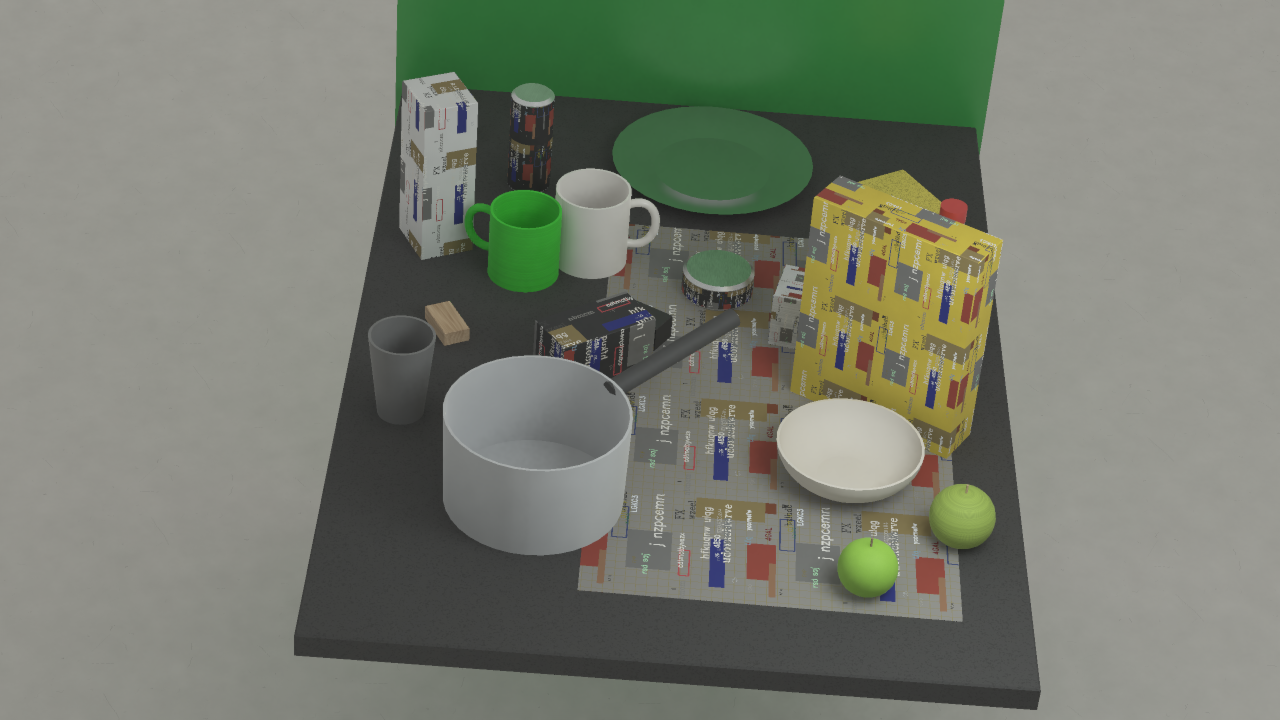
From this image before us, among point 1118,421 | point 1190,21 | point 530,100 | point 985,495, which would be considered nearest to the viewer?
point 985,495

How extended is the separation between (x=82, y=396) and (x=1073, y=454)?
1.523 m

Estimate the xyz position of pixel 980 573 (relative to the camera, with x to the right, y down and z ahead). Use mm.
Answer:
(359, 225, 3011)

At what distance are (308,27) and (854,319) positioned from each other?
7.830 feet

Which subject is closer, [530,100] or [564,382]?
[564,382]

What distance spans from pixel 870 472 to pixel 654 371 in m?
0.270

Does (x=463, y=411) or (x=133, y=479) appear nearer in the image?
(x=463, y=411)

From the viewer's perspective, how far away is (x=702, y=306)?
336.2 cm

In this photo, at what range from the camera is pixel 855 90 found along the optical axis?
12.191 ft

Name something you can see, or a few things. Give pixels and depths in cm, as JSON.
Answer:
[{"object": "pot", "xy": [546, 434], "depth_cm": 313.2}, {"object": "block", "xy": [447, 323], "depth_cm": 327.8}]

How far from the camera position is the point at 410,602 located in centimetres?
291.3

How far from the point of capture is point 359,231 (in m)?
4.765

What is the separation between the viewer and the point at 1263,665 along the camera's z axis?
403.7 cm

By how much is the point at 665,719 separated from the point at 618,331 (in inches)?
33.59

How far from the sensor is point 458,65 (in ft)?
12.187

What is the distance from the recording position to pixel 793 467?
120.43 inches

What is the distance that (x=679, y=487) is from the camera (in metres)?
3.094

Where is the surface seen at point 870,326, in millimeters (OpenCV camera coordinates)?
(253, -37, 3134)
